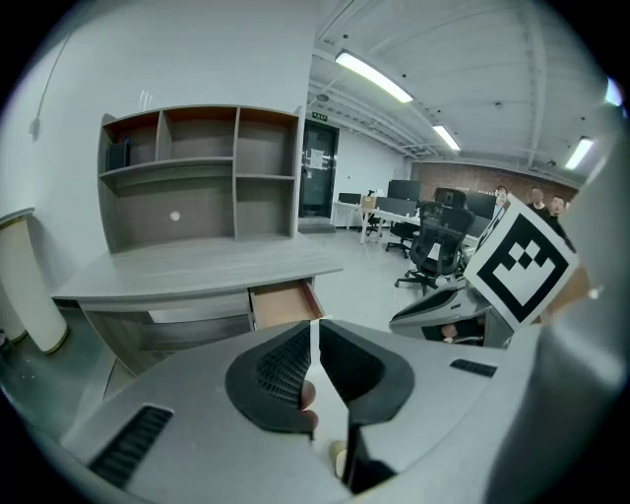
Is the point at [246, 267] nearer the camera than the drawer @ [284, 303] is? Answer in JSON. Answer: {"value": true}
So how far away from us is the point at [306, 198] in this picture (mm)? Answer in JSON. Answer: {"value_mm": 3569}
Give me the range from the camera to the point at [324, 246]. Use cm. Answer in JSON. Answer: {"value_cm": 267.5}
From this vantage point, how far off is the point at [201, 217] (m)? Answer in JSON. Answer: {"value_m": 0.578}
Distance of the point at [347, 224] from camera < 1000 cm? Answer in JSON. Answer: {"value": true}
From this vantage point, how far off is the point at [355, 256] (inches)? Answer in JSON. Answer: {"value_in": 93.9}
